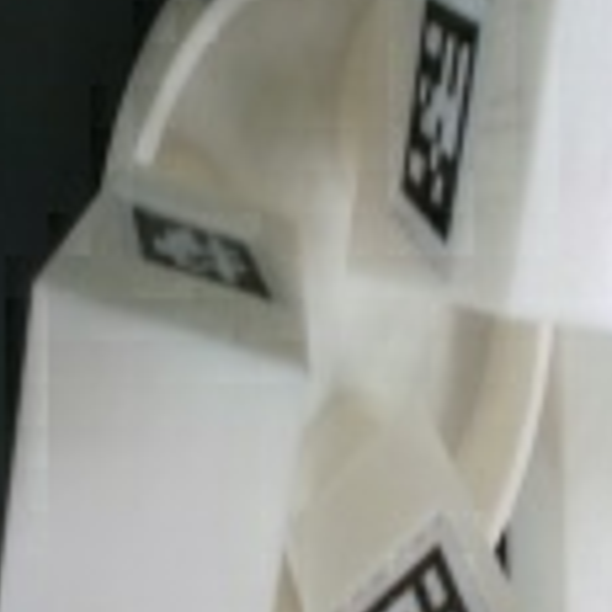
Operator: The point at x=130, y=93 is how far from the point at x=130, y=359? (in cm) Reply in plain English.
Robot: Looks like 9.5 centimetres.
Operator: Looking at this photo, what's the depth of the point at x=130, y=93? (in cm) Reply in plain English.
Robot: About 18.8 centimetres.
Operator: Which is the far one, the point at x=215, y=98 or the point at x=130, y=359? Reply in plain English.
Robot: It would be the point at x=215, y=98.
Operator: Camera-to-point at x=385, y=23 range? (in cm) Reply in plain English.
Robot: It's 16.8 centimetres away.
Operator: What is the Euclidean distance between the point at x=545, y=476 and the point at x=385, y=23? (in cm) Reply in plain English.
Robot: Best guess: 8.4 centimetres.
